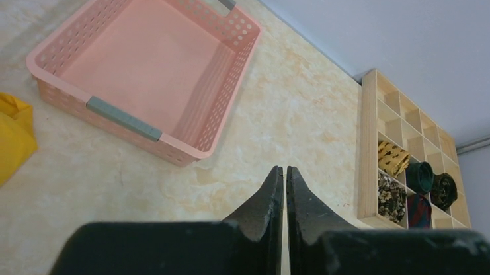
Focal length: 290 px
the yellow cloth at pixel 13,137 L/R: Left
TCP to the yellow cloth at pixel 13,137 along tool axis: 98 mm
